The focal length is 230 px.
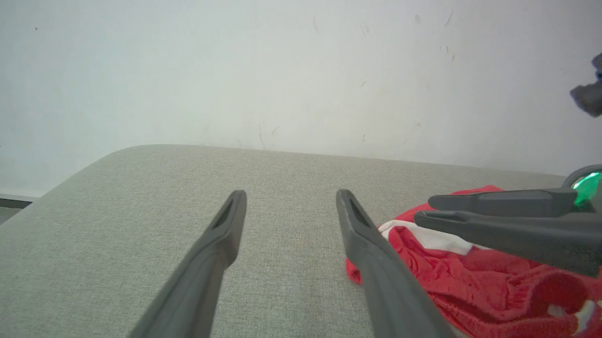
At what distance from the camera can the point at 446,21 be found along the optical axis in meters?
0.45

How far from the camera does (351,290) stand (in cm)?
20.8

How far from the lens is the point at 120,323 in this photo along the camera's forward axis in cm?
17.6

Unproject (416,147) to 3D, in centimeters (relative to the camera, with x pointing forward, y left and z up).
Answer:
(59.5, -30.1, 8.3)

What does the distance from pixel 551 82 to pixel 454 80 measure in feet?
0.75

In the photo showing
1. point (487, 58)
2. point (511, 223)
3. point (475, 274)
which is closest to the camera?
point (511, 223)

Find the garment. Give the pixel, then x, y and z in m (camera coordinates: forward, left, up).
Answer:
(470,277), at (0.194, -0.147, -0.086)

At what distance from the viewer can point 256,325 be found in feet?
0.59

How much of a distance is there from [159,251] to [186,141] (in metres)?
0.46

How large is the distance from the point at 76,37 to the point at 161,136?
27.6 cm

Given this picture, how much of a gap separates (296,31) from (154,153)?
375mm

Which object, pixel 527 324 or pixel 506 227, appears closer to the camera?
pixel 506 227

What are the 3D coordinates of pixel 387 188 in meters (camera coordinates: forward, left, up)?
(0.349, -0.132, -0.015)

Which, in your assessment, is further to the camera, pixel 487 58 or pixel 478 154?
pixel 478 154

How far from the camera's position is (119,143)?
25.02 inches

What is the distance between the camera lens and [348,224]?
3.34 inches

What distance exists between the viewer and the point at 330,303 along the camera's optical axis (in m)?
0.20

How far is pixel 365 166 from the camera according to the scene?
41.8 cm
